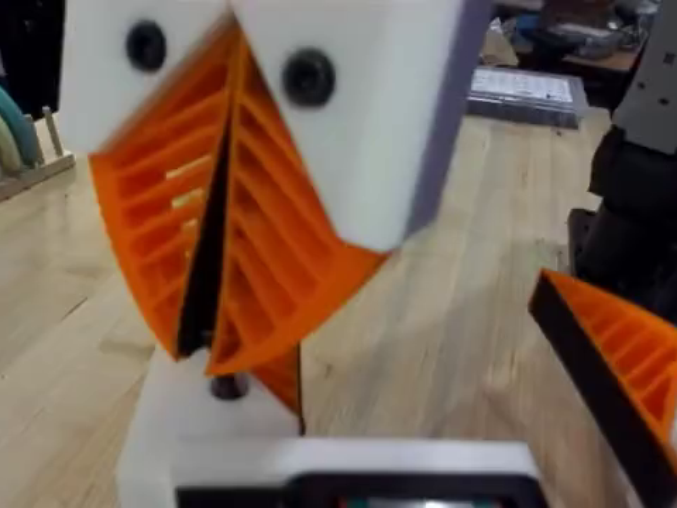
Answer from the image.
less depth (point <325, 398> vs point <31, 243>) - Point <325, 398>
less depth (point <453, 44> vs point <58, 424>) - Point <453, 44>
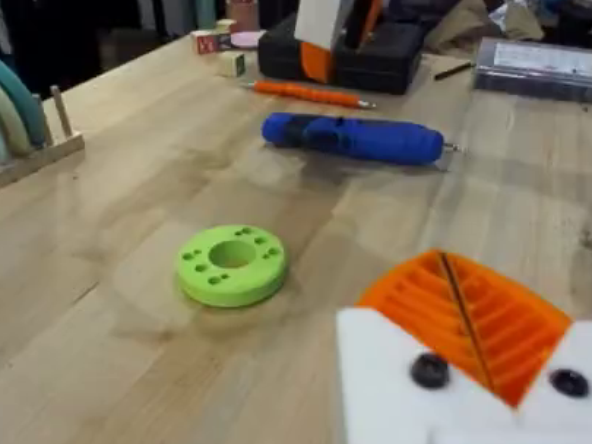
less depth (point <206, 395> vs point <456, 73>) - Point <206, 395>
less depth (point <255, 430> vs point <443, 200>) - Point <255, 430>
